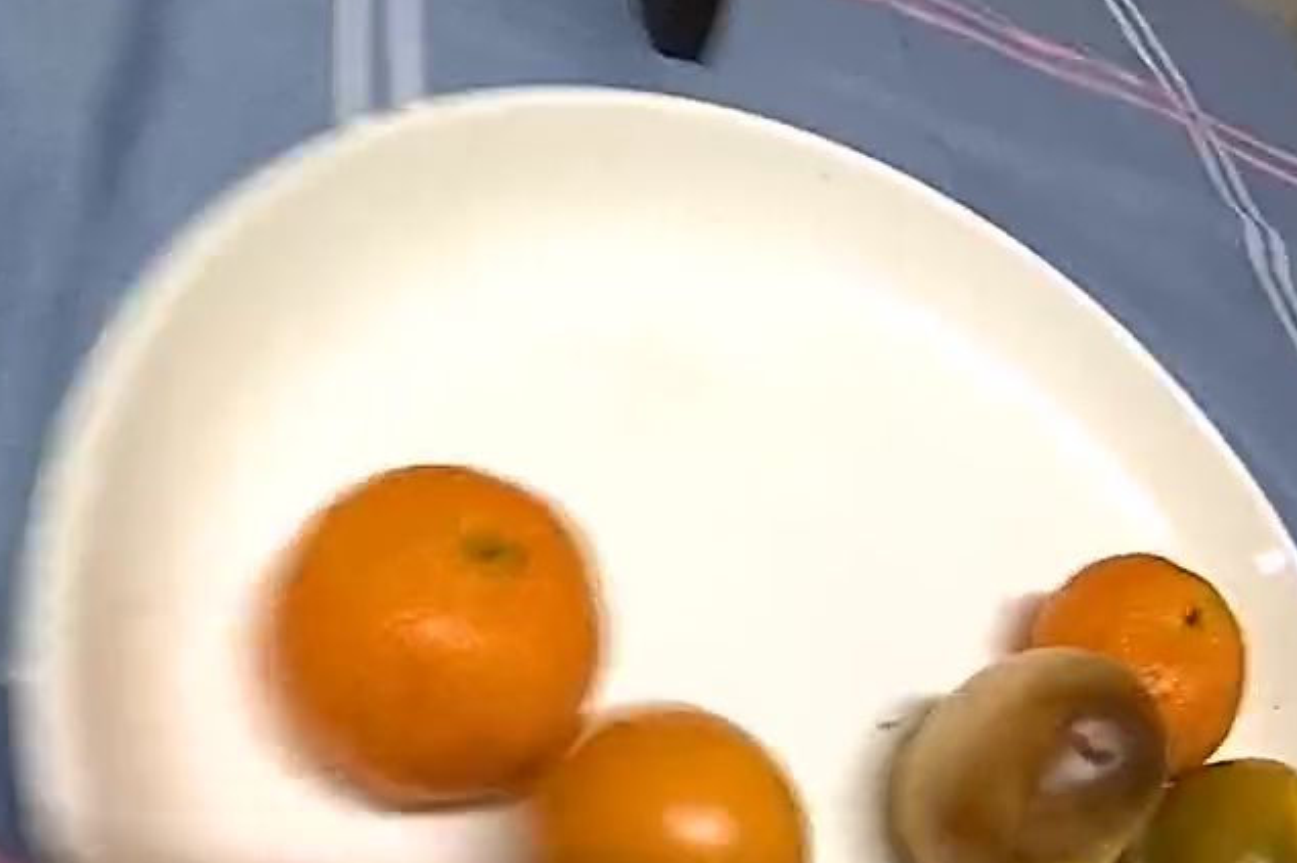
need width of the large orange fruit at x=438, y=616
Close to 4.2 cm.
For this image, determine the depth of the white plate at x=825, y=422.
Its depth is about 24.4 cm.
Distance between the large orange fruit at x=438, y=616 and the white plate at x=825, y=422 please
Around 12.3 cm, point to point.
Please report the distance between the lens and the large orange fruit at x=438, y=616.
It's roughly 15.2 cm from the lens.
